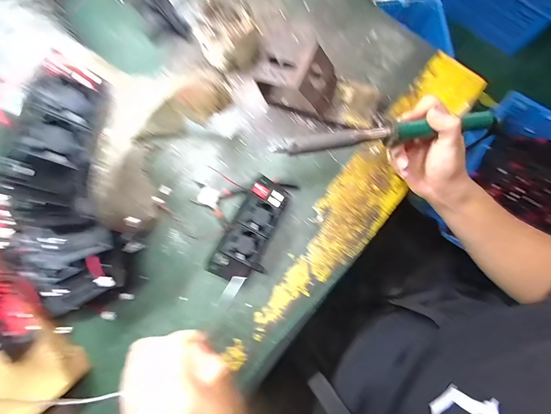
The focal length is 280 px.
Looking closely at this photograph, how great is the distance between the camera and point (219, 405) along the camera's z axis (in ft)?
0.660

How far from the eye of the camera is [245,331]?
35.7 centimetres

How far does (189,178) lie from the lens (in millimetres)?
398

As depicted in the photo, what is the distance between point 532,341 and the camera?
256 millimetres

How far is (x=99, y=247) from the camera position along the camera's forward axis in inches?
10.94

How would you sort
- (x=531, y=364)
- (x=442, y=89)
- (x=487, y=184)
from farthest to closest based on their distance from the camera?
(x=487, y=184), (x=442, y=89), (x=531, y=364)

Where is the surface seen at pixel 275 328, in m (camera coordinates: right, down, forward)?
(0.000, 0.158, 0.361)

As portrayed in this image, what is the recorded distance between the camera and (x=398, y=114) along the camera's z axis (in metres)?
0.432

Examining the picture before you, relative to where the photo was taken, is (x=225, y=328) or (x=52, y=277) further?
(x=225, y=328)

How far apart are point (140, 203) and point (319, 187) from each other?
247 mm

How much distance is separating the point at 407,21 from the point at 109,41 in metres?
0.975

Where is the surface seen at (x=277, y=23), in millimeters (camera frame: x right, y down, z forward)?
(3, -305, 459)

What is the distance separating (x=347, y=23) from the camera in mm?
455

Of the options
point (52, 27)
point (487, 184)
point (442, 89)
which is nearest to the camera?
point (52, 27)

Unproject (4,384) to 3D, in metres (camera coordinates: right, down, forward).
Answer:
(-0.328, 0.215, 0.334)

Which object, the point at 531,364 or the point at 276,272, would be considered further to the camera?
the point at 276,272

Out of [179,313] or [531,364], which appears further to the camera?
[179,313]

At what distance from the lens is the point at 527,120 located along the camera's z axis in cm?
93.3

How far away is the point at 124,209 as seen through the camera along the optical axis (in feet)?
1.029

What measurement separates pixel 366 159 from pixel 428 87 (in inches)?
6.45

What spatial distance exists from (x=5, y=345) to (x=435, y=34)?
132.7 centimetres

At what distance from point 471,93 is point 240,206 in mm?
400

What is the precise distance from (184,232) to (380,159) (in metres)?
0.304
